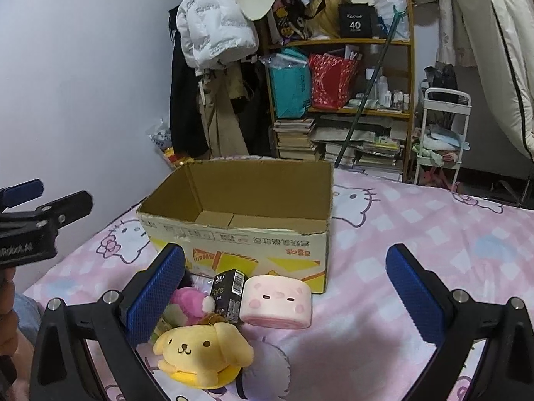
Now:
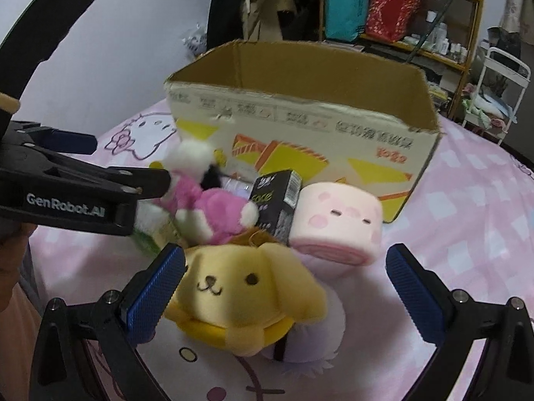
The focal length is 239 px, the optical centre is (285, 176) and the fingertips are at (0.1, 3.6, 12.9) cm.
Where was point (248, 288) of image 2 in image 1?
[205, 348]
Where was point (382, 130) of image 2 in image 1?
[284, 238]
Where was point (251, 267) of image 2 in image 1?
[206, 336]
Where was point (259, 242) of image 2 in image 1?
[213, 322]
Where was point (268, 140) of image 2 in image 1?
[214, 251]
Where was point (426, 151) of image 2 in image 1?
[322, 245]
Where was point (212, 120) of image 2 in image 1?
[174, 239]
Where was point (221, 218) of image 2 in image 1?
[191, 308]
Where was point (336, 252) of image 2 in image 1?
[273, 322]
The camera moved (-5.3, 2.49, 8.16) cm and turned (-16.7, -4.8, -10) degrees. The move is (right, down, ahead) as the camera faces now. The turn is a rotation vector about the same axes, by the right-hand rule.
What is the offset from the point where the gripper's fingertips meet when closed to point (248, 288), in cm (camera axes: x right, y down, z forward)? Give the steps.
In image 1: (205, 348)
Lens distortion: too large to triangulate
Estimated depth ~ 10.5 cm
Right of the camera ~ -1.8 cm
Down from the camera ~ 5.4 cm
Offset = (right, down, depth) - fingertips = (-1.8, 5.4, 10.5) - (0.1, 3.6, 12.9) = (-1.9, 1.8, -2.4) cm
Is that point where the fingertips would close? maybe
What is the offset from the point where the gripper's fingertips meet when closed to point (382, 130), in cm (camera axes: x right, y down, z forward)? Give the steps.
In image 1: (284, 238)
Lens distortion: too large to triangulate
Estimated depth ~ 15.0 cm
Right of the camera ~ 6.6 cm
Down from the camera ~ -3.1 cm
Offset = (right, down, depth) - fingertips = (6.6, -3.1, 15.0) - (0.1, 3.6, 12.9) = (6.5, -6.7, 2.1) cm
Is that point where the fingertips would close? no
